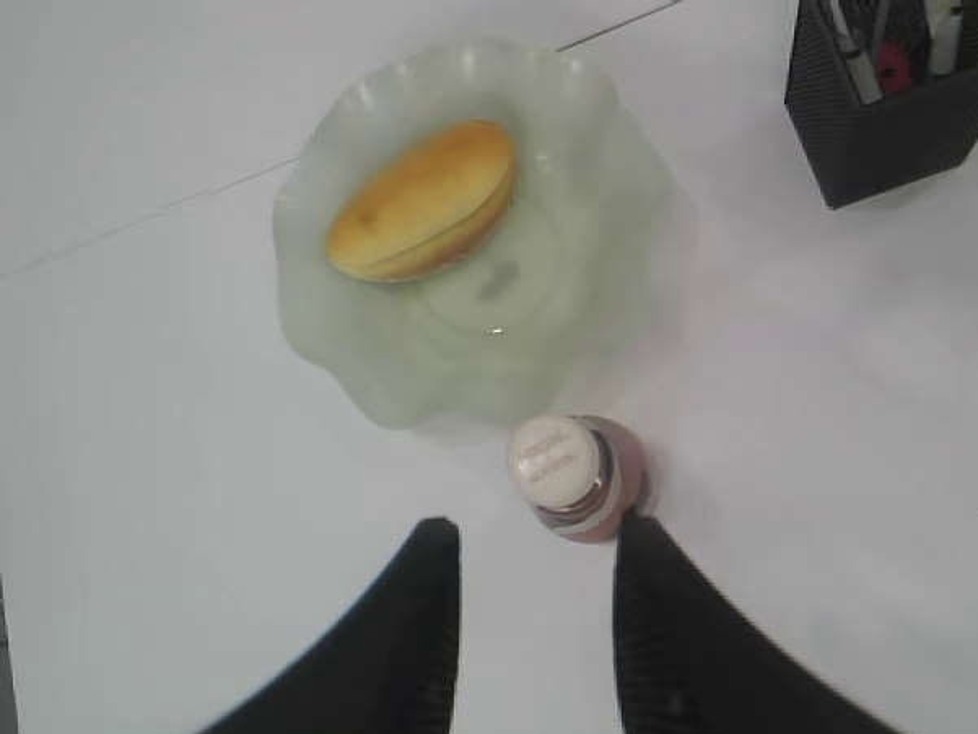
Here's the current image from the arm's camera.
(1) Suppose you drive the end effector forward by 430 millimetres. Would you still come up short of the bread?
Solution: No.
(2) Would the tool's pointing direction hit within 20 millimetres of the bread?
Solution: No.
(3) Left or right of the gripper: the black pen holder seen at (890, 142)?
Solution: Right.
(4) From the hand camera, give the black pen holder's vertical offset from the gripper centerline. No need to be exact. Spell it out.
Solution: Up by thirty-four millimetres.
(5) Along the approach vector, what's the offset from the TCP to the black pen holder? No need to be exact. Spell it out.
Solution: Two hundred eighty-four millimetres.
